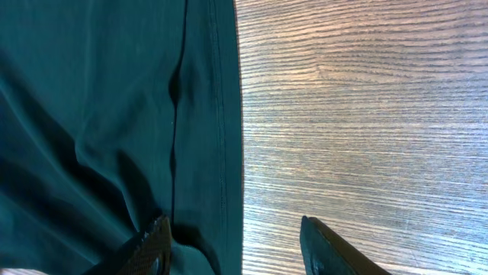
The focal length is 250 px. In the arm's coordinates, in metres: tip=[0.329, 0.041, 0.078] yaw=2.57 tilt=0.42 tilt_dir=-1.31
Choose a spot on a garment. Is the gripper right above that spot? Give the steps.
Garment: pixel (120, 155)
Going straight down, the gripper lands at: (281, 167)
Error right in the picture ≈ -0.148 m
Error up in the picture ≈ -0.003 m
Picture right, in the arm's axes = (cos(yaw), sin(yaw)) = (cos(2.57), sin(2.57)) = (-0.841, 0.541)
Picture up, in the arm's axes = (-sin(yaw), cos(yaw)) = (-0.541, -0.841)
Move = error right * picture right + error up * picture up = -0.148 * (-0.841, 0.541) + (-0.003) * (-0.541, -0.841) = (0.126, -0.078) m
Target = tip + move = (0.329, 0.041) + (0.126, -0.078) = (0.455, -0.037) m
Distance to move = sqrt(0.126^2 + (-0.078)^2) = 0.148 m
Lined up (within 0.02 m)? 0.148 >= 0.02, so no
